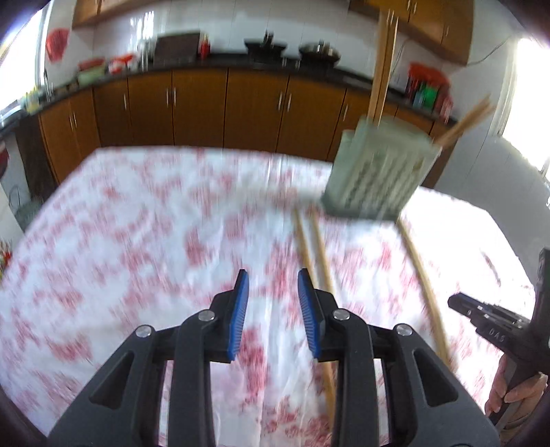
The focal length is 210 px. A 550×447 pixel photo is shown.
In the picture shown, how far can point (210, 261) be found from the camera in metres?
0.21

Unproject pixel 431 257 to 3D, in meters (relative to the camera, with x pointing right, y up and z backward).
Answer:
(0.250, -0.052, -0.264)

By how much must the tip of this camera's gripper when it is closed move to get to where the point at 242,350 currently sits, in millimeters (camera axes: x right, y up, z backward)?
(-26, -69, -20)

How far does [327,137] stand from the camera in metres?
1.36

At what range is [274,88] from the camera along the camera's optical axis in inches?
44.41

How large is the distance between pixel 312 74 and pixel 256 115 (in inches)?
18.31

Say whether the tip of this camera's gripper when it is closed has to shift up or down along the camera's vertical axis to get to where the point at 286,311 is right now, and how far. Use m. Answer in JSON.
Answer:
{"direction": "down", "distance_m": 0.045}

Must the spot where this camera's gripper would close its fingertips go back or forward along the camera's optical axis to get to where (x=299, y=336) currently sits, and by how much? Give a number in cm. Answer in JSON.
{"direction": "forward", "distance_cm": 3.6}

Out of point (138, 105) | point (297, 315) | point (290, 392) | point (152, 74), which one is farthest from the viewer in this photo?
point (138, 105)

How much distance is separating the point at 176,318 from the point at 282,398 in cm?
11.3

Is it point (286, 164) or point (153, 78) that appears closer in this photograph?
point (286, 164)

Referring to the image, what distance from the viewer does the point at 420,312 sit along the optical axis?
19.3 centimetres

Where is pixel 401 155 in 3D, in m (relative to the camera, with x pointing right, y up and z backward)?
(0.156, 0.084, -0.214)

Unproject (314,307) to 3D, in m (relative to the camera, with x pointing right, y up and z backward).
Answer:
(0.017, -0.035, -0.084)

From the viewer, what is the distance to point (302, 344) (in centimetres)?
16.1

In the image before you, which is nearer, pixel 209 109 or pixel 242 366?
pixel 242 366

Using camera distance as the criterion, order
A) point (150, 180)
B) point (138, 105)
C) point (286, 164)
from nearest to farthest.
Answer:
point (150, 180) → point (286, 164) → point (138, 105)

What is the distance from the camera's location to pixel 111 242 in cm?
19.7

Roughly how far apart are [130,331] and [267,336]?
124mm

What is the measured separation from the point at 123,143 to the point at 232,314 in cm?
186.2

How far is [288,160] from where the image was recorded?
0.39 meters

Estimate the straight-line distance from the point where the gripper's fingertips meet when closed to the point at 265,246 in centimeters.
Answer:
10.5

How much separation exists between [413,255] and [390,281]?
0.07 metres

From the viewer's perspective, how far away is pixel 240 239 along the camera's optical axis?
9.32 inches

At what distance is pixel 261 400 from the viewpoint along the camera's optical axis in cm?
12.1

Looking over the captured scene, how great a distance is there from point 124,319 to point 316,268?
204 millimetres

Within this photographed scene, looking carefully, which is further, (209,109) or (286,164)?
(209,109)
